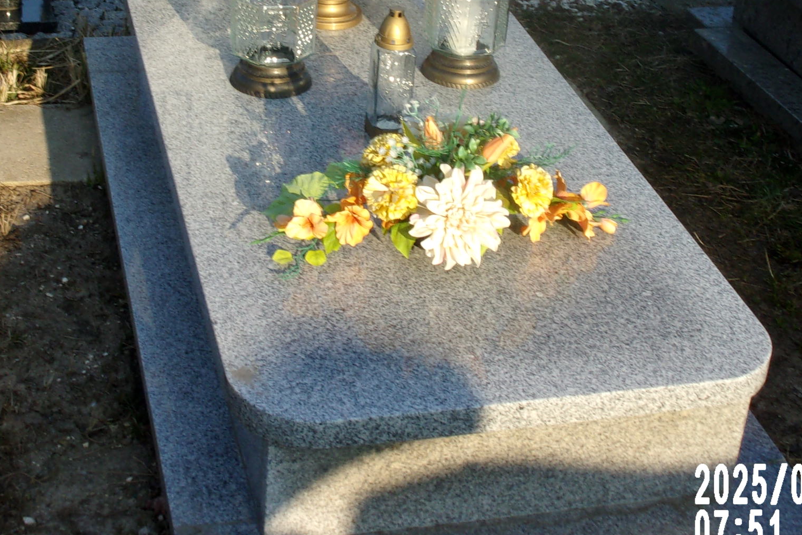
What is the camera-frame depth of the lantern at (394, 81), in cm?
299.8
